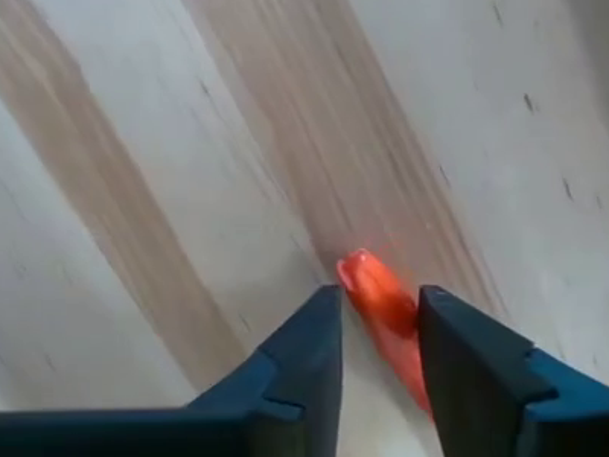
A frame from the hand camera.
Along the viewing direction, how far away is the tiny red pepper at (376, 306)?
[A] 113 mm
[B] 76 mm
A
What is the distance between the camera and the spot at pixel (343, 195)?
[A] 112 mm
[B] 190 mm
A
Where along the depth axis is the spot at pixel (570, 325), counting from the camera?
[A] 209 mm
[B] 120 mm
B
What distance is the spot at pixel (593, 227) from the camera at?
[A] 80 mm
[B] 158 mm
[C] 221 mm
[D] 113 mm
D
